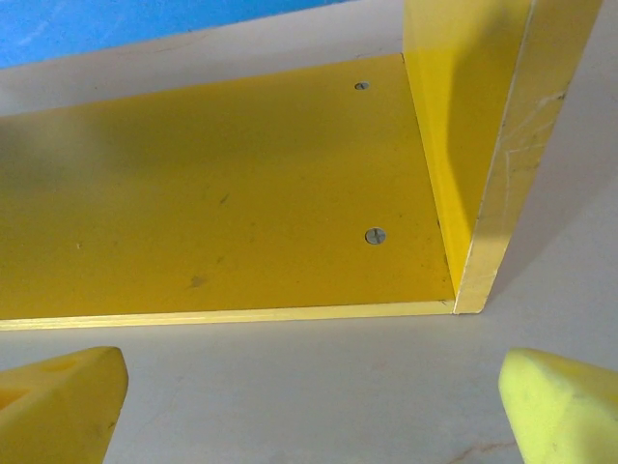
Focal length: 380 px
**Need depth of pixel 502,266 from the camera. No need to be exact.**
The depth is 7 in.

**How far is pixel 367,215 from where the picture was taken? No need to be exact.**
Its depth is about 7 in.

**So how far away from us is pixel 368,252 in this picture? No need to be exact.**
Looks like 7 in.

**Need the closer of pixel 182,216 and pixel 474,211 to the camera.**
The closer one is pixel 474,211.

